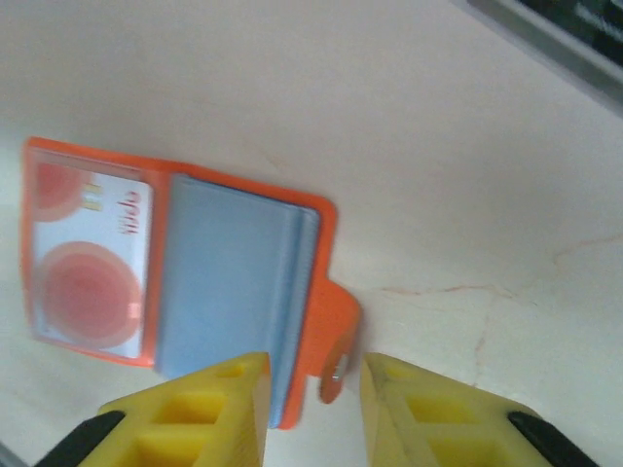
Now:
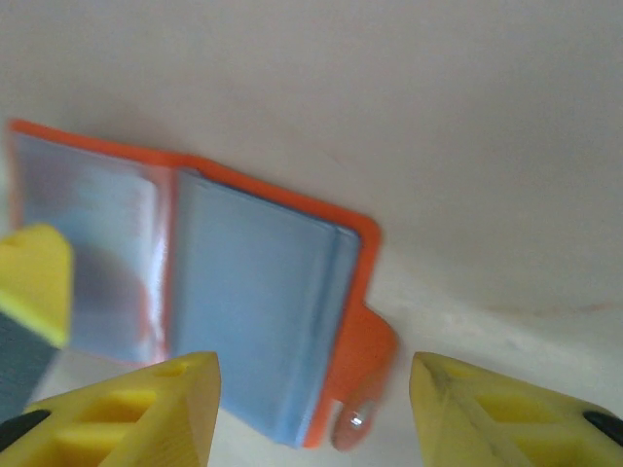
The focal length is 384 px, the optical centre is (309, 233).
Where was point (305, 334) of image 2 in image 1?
[275, 307]
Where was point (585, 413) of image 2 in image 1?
on the gripper
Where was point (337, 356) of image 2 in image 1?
[303, 326]
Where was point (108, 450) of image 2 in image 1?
on the gripper
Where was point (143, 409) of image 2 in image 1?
on the gripper
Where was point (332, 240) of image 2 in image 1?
[297, 220]
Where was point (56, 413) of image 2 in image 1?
on the gripper
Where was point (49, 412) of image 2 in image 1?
on the gripper
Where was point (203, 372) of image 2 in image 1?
on the gripper
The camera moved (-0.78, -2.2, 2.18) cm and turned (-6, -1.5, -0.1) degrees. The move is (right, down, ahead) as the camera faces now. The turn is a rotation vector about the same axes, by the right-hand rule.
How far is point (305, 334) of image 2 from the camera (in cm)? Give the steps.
Match in image 1: (275, 307)
Lens distortion: small
With the camera's turn undone = (275, 307) rotated by (6, 1.5, 0.1) degrees = (285, 266)
Shift in y = 266 - 334 = -68 px
Pixels from centre = 266 - 233 = 33 px
Depth = (focal length × move down - pixels from centre × move ahead) / shift = (384 × (-2.2) - 33 × 2.18) / (-68) = (-844.8 - 71.94) / (-68) = -916.74 / (-68) = 13.5 cm
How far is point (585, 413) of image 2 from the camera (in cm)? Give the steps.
Match in image 1: it moves with the camera, so can't triangulate
Depth by eye ≈ 6.3 cm
